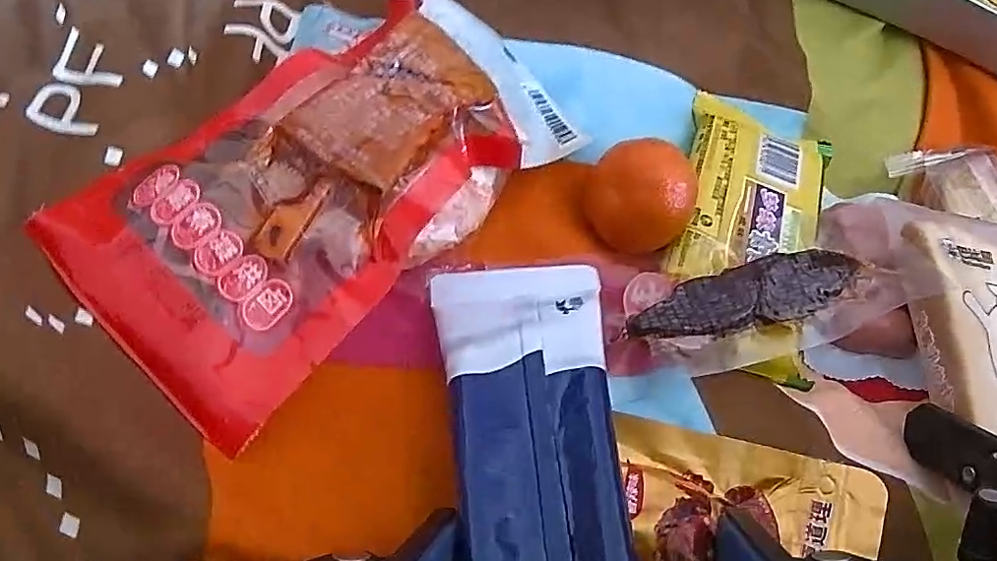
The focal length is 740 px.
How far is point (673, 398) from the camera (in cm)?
20.5
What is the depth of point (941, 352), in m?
0.229
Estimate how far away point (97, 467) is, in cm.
12.1
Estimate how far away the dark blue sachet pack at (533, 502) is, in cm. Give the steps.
Physical span ≈ 3.1 cm
Edges: (459, 512), (621, 491)
Apparent span = √((621 − 459)² + (512 − 491)²) = 163 px
Distance = focal length × physical span ÷ apparent span = 740 × 3.1 ÷ 163 = 14.1 cm
